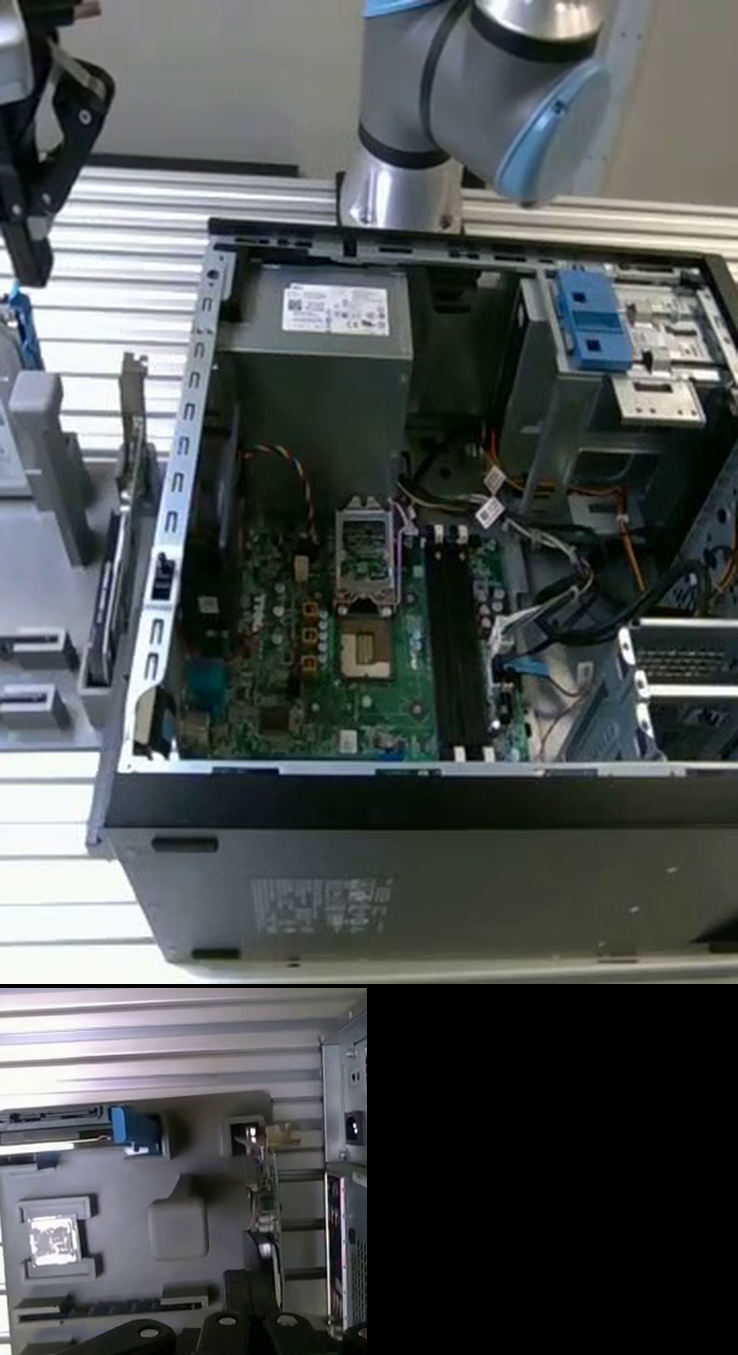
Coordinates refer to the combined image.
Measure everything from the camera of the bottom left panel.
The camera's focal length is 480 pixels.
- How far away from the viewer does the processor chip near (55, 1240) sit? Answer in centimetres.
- 37.3 centimetres
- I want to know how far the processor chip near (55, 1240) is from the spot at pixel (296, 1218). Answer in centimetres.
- 18.7 centimetres
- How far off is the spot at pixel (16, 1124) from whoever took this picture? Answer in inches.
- 9.1 inches
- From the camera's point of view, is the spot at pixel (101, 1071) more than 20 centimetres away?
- yep
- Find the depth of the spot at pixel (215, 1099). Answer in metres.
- 0.369 metres
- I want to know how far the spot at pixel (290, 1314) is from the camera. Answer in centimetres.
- 12.2 centimetres
